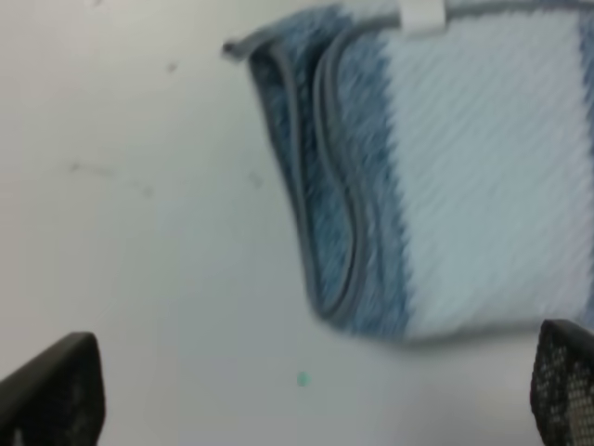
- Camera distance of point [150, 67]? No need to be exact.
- Relative to the camera, point [150, 67] sits at a depth of 34 cm.
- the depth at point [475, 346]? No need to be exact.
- Point [475, 346] is at a depth of 36 cm.
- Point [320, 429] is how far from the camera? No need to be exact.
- Point [320, 429] has a depth from the camera of 37 cm.
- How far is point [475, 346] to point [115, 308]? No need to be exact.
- The 3D distance between point [475, 346] and point [115, 308] comes to 23 cm.
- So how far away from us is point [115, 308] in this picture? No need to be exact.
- Looking through the camera, point [115, 308] is about 37 cm away.
